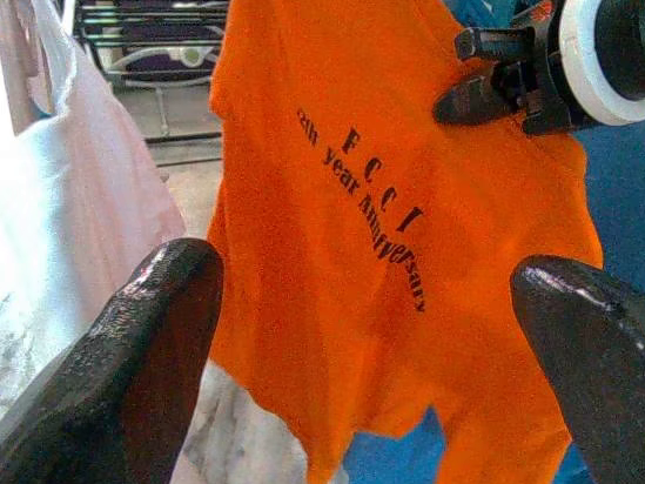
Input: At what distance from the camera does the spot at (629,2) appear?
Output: The range from the camera to the spot at (629,2) is 185mm.
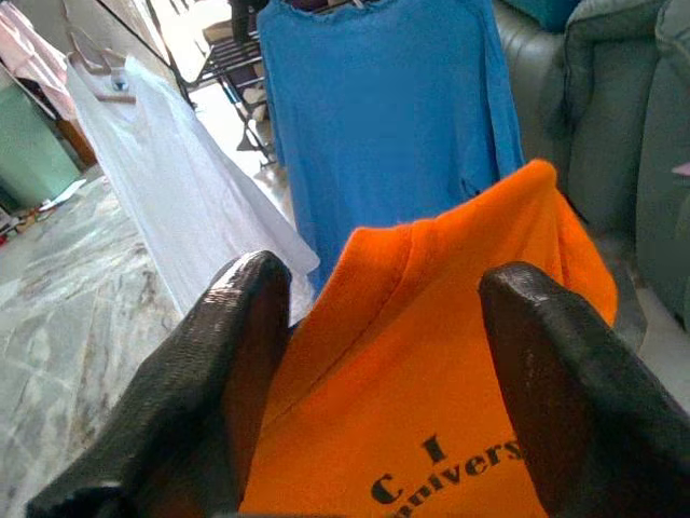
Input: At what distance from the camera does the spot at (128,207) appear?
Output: The range from the camera to the spot at (128,207) is 707mm.
